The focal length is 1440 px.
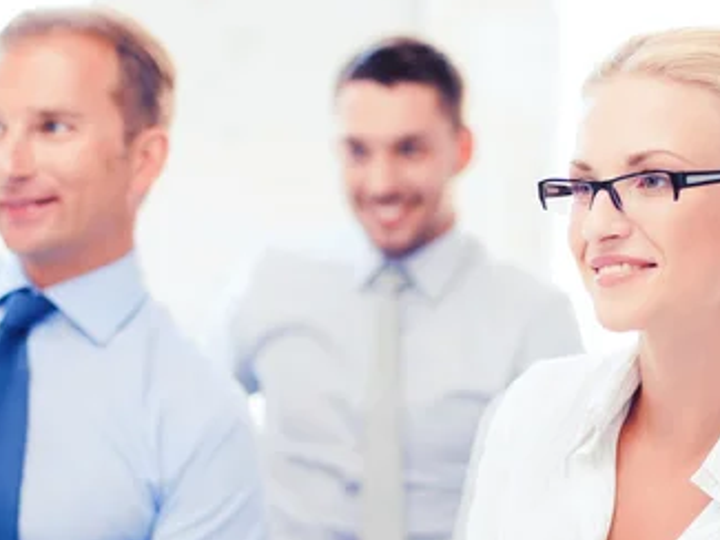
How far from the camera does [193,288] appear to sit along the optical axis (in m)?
3.09

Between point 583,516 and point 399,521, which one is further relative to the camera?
point 399,521

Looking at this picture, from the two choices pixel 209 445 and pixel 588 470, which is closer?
pixel 588 470

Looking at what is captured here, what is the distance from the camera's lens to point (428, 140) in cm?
267

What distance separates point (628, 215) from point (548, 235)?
5.89ft

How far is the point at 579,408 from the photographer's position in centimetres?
153

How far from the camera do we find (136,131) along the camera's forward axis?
1.93 meters

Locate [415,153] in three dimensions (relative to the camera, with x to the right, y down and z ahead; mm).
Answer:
(102, -213, 2664)

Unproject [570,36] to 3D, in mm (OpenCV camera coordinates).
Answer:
(423, -469, 2920)

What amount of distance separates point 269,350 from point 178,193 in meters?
0.59

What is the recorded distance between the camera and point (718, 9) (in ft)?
8.05

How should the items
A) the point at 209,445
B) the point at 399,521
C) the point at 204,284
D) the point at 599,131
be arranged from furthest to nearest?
1. the point at 204,284
2. the point at 399,521
3. the point at 209,445
4. the point at 599,131

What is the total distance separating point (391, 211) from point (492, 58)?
683 millimetres

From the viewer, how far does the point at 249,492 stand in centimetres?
179

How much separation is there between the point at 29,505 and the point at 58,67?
0.57 m

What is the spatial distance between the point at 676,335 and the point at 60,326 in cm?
84

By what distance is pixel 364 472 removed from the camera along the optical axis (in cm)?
254

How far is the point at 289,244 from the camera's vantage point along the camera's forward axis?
2.75 metres

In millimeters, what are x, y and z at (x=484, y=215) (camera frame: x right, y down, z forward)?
(276, -121, 3222)

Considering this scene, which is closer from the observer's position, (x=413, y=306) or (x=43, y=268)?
(x=43, y=268)

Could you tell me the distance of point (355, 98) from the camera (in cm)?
271

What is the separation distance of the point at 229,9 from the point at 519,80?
0.65m

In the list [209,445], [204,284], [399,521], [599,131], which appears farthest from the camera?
[204,284]
